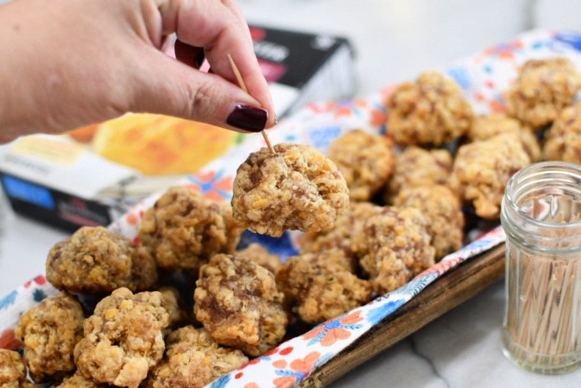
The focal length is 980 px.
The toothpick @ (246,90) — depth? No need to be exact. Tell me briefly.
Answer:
From the viewpoint of this photo, the toothpick @ (246,90) is 37 centimeters away.
